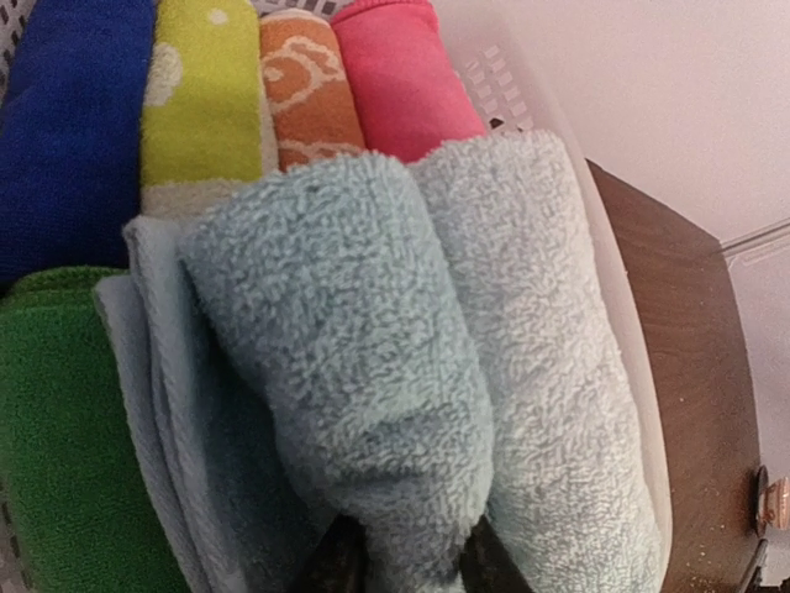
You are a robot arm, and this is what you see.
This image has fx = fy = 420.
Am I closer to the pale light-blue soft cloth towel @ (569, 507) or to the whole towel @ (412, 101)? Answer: The pale light-blue soft cloth towel.
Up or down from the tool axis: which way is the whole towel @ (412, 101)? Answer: Up.
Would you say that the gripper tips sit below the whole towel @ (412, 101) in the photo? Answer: Yes.
